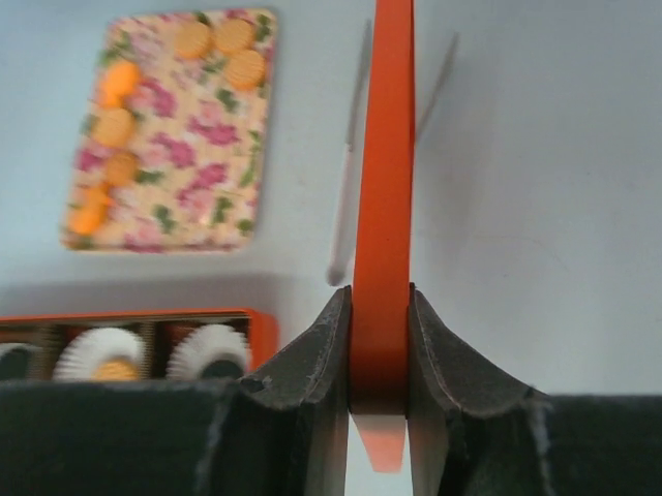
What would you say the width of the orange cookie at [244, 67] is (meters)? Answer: 0.046 meters
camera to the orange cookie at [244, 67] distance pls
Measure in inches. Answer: 19.6 inches
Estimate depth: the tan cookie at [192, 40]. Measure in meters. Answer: 0.518 meters
